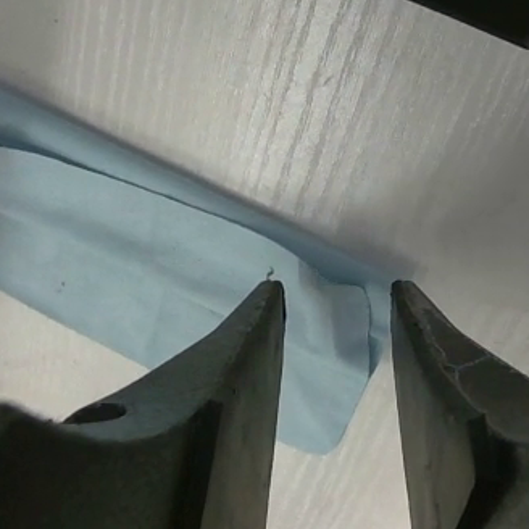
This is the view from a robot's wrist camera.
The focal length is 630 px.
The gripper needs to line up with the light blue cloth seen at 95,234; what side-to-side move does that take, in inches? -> Close to 2.9 in to the left.
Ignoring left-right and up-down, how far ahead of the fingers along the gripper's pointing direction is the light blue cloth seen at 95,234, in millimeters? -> About 34 mm.
